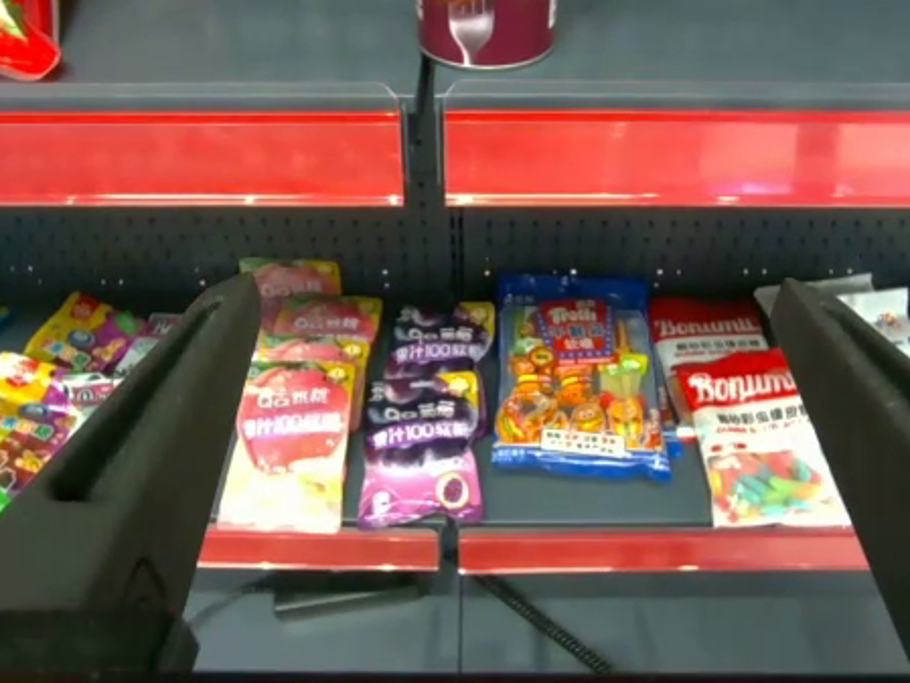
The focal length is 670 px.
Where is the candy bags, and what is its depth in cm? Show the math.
Position in the image: (574, 367)
Opposite edges: (500, 372), (656, 378)
Size in pixels = √((656 − 500)² + (378 − 372)²) = 156 px
True size ≈ 15.4 cm
Distance = focal length × true size / size in pixels = 670 × 15.4 / 156 = 66.1 cm
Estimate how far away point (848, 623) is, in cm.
91.6
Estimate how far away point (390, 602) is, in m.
0.93
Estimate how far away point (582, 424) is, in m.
0.62
